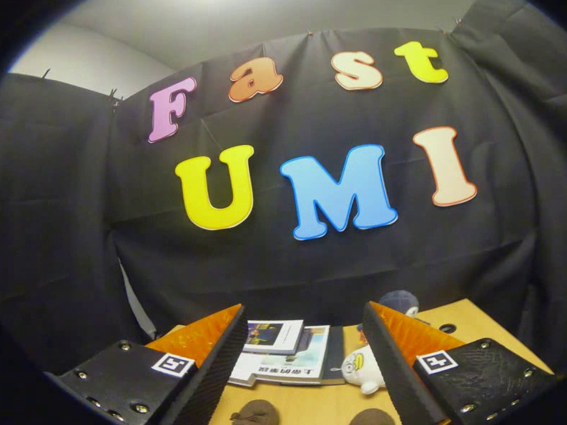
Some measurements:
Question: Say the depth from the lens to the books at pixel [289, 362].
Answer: Estimated at 452 mm.

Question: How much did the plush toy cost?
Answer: I can't tell its price from the photo.

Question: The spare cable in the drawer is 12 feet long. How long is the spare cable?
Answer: 12 feet

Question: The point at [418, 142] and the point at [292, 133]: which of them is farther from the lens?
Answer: The point at [292, 133], it's more distant.

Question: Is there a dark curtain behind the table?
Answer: Yes, there is.

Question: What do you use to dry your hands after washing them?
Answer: A towel

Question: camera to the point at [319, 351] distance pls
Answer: The depth is 479 mm.

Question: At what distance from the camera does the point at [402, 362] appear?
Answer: Around 66 mm.

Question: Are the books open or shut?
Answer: They're shut.

